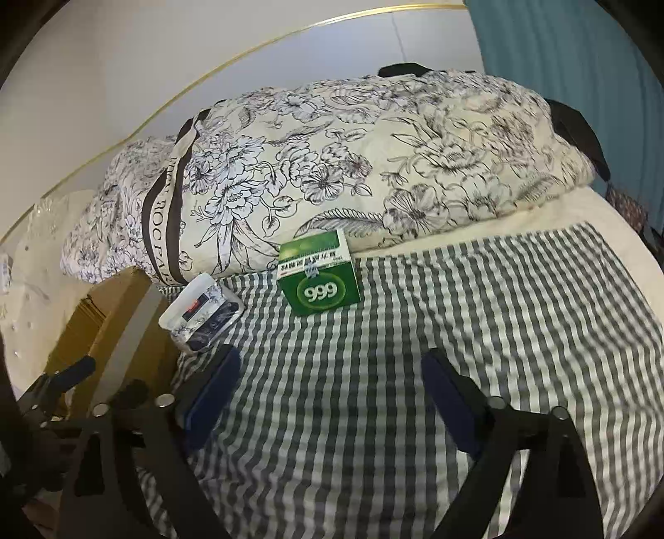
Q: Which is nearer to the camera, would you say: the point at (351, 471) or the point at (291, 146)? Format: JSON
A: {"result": "point at (351, 471)"}
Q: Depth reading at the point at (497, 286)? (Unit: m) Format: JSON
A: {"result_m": 0.255}
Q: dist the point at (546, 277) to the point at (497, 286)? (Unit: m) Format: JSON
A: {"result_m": 0.077}
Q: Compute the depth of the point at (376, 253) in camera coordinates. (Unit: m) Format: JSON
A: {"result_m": 0.382}
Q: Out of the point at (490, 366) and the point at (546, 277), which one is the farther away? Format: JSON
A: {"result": "point at (546, 277)"}
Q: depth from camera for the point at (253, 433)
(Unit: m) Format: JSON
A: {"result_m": 0.224}
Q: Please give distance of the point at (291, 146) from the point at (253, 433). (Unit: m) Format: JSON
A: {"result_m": 0.429}
